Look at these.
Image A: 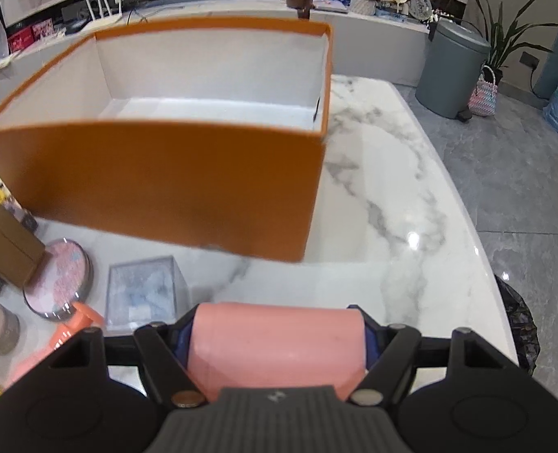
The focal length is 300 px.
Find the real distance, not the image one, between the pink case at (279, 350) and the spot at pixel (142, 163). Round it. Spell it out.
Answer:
thirteen centimetres
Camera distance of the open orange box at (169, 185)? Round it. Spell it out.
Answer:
eighteen centimetres
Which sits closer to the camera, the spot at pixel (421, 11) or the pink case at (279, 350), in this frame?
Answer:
the pink case at (279, 350)
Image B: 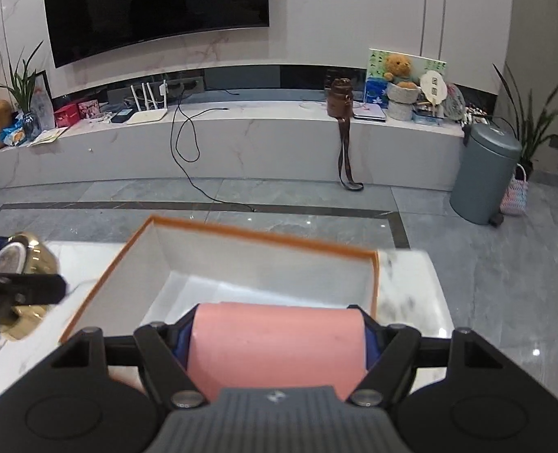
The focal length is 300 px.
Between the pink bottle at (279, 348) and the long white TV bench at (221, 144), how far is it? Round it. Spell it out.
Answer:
one hundred thirty-one centimetres
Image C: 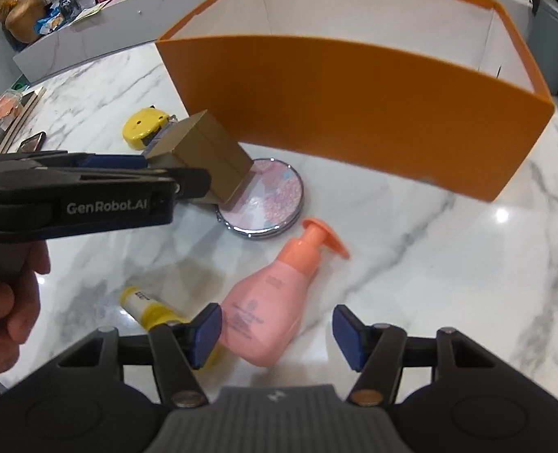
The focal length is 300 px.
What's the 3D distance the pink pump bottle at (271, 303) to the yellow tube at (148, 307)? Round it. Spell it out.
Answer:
nine centimetres
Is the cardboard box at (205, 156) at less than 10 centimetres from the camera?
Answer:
no
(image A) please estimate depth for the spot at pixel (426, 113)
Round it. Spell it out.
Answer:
one hundred fourteen centimetres
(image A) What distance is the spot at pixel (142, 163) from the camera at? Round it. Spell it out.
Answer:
sixteen centimetres
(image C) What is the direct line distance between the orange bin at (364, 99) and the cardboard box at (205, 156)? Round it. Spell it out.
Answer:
twelve centimetres
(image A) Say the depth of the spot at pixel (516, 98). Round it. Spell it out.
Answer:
one hundred forty-seven centimetres
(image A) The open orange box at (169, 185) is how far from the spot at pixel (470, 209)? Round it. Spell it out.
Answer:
ninety-three centimetres
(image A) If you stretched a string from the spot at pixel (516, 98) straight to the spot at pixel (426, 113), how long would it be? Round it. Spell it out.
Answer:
one hundred eleven centimetres
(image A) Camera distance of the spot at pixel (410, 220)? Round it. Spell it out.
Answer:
twenty-six centimetres
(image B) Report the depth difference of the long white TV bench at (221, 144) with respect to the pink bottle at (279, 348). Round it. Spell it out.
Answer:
one hundred twenty-one centimetres
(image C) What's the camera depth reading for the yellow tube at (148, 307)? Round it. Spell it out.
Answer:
twenty centimetres
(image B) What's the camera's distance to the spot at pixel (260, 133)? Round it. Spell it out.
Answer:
one hundred twenty-seven centimetres
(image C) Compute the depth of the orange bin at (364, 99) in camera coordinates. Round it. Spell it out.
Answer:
nineteen centimetres
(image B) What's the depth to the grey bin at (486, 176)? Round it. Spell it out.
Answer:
one hundred three centimetres
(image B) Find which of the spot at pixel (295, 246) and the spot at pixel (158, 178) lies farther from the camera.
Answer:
the spot at pixel (158, 178)
